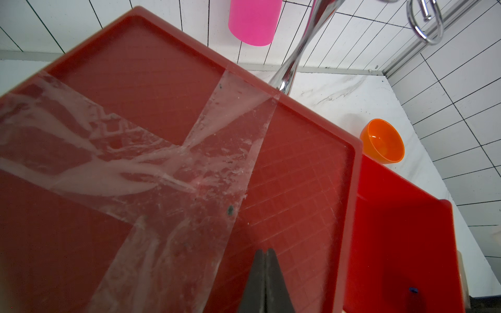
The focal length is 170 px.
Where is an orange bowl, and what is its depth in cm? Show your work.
Position in the image: (383, 144)
Opposite edges: (362, 130), (404, 153)
Span in the image = √((404 − 362)² + (153 − 130)²) = 48 px
True span ≈ 12.2 cm
Depth = focal length × true span / span in the image = 170 × 12.2 / 48 = 43.2 cm
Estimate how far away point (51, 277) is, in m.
0.070
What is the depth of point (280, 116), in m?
0.129
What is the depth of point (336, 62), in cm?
57.3
